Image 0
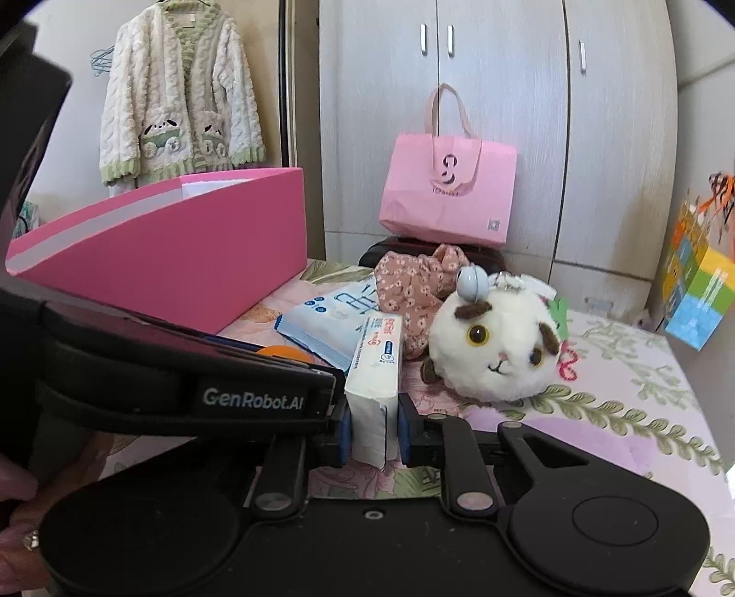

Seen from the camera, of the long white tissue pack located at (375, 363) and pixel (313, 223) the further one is pixel (313, 223).
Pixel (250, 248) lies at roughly 0.274 m from the camera.
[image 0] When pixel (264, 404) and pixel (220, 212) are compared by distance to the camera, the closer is pixel (264, 404).
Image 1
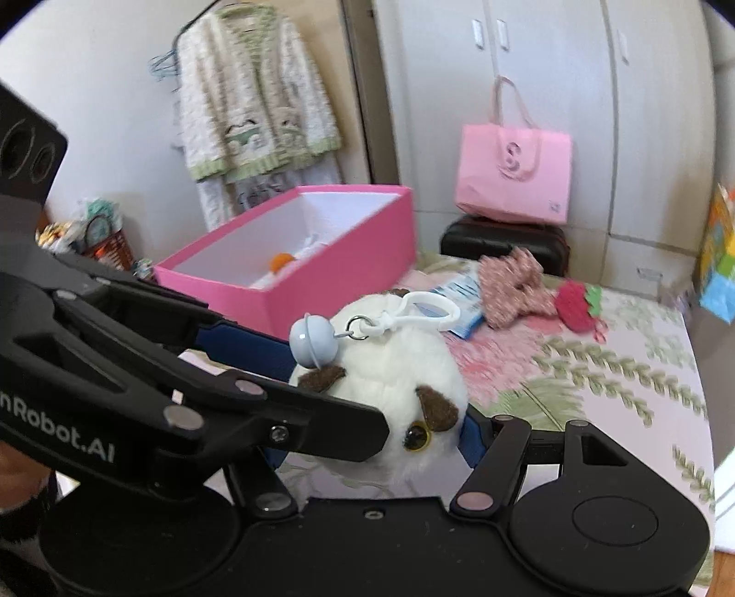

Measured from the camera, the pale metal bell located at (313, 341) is 0.114 m away.
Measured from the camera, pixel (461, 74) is 0.785 m away.
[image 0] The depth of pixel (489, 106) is 0.722 m.
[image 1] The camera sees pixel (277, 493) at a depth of 0.060 m.
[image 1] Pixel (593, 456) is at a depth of 0.071 m.
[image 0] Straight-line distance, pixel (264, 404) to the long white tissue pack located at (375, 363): 0.069 m.
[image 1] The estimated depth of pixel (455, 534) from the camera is 0.047 m.
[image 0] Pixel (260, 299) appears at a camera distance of 0.303 m.
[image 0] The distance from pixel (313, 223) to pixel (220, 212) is 1.086 m.
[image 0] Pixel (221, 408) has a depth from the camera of 0.068 m.
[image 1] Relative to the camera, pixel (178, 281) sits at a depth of 0.310 m.
